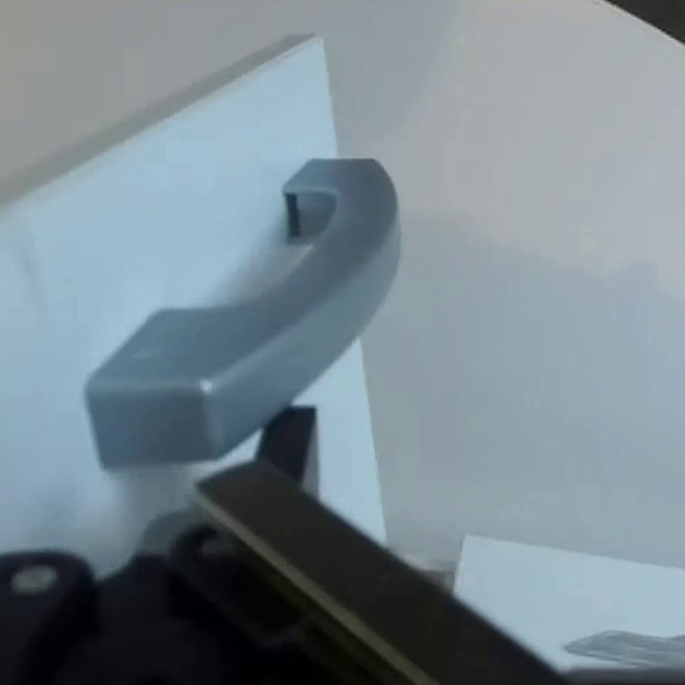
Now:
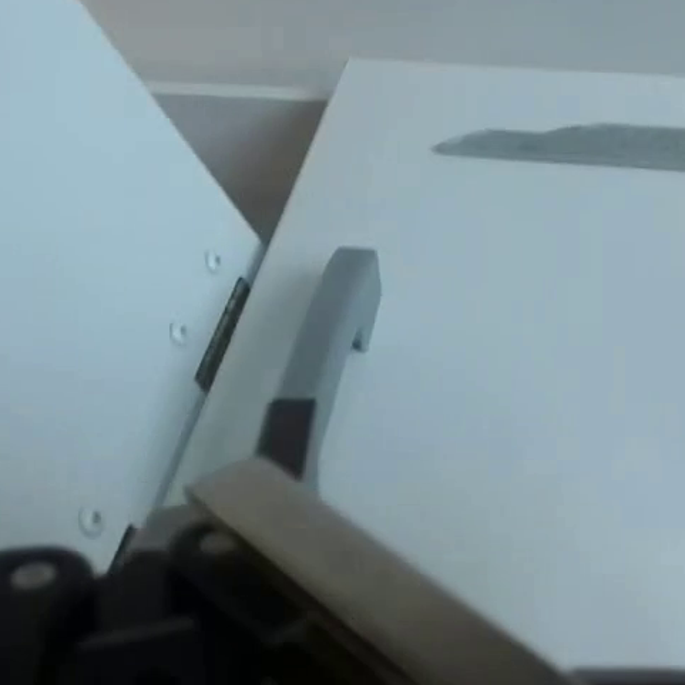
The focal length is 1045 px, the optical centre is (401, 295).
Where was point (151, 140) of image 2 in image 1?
hidden
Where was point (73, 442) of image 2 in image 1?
out of view
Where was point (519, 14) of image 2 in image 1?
[607, 494]
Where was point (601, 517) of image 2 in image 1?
out of view
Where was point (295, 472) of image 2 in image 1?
on the gripper
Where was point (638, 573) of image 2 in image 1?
out of view
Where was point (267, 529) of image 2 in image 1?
on the gripper
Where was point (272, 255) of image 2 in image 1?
out of view
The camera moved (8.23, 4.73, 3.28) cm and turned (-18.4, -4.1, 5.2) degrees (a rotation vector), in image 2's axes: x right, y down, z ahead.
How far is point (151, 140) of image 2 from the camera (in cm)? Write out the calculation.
Match in image 1: hidden, so can't triangulate
Estimated depth ≈ 31.8 cm
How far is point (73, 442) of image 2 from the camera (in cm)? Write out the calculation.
Match in image 1: out of view, so can't triangulate
Estimated depth ≈ 25.2 cm
